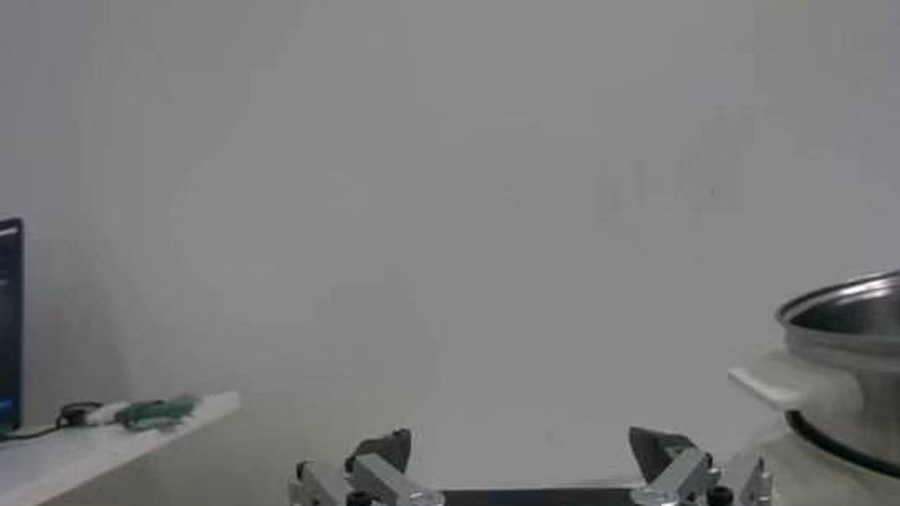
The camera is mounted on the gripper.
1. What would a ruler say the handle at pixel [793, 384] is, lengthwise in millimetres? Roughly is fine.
79
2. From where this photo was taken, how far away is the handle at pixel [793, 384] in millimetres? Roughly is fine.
313
